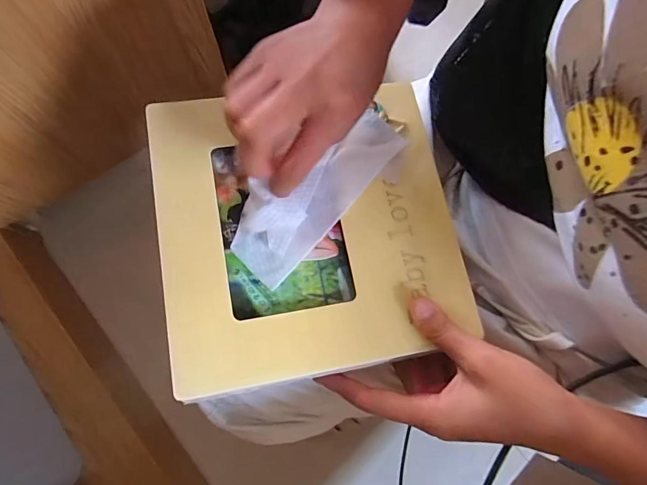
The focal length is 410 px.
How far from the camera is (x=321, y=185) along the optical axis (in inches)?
11.30

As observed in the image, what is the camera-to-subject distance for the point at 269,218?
0.267m

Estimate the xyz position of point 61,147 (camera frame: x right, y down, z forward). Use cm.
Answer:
(-33.3, -12.0, 51.2)

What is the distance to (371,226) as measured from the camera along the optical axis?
28.9cm

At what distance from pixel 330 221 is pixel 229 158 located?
0.084 meters

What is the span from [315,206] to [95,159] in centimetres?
43.5

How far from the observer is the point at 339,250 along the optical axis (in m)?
0.286

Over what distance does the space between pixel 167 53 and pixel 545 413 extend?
0.502 m

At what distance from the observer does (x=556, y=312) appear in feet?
0.980

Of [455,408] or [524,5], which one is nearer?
[455,408]

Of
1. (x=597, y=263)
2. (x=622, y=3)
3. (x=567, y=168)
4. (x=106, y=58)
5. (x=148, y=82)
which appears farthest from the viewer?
(x=148, y=82)

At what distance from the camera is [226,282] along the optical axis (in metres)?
0.265

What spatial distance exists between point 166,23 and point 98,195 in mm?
367

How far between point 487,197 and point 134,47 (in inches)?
15.81

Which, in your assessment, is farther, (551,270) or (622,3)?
(551,270)

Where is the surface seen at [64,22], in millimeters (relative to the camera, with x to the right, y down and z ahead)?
(-244, -207, 379)

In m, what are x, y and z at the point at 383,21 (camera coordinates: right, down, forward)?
(0.037, -0.138, 0.258)

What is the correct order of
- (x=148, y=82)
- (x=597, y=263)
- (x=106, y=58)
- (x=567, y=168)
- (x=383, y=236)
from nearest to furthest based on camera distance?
(x=597, y=263), (x=567, y=168), (x=383, y=236), (x=106, y=58), (x=148, y=82)

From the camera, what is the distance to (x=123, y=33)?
0.426 metres

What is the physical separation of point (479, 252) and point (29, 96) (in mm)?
470

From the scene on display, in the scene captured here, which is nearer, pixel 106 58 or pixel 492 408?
pixel 492 408

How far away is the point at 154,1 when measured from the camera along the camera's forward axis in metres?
0.416

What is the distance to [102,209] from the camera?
2.308 ft
